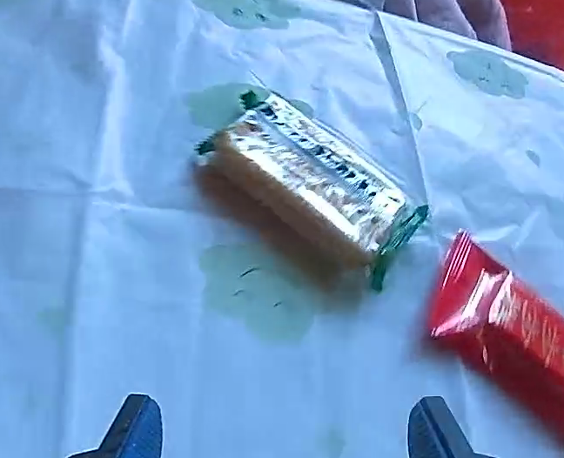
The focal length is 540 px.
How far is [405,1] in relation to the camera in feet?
1.77

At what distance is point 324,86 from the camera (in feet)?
1.00

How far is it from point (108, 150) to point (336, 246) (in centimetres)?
11.5

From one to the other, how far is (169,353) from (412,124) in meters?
0.20

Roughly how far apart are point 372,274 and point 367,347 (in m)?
0.03

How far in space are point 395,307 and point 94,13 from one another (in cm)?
23.6

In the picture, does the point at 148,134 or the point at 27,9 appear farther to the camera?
the point at 27,9

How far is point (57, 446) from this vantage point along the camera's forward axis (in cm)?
16.9

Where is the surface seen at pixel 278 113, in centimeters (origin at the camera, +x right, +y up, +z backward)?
(-0.1, 5.7, -26.0)

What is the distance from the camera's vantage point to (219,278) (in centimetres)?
22.6

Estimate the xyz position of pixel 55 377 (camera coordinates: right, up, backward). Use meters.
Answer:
(-0.085, -0.055, -0.183)

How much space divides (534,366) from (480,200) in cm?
10.3

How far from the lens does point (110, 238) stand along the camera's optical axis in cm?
21.9

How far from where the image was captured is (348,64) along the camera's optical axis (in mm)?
321

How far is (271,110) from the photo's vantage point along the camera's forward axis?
260 millimetres

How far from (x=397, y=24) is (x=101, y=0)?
0.20 metres

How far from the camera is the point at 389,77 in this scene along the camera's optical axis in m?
0.32

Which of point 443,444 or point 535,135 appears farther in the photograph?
point 535,135

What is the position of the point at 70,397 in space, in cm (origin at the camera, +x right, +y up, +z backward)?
(-7.8, -6.1, -18.0)

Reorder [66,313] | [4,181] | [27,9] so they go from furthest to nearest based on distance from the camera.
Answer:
[27,9] → [4,181] → [66,313]

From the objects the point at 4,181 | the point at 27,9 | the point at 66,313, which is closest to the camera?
the point at 66,313

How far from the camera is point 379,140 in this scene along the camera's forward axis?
29.3 cm
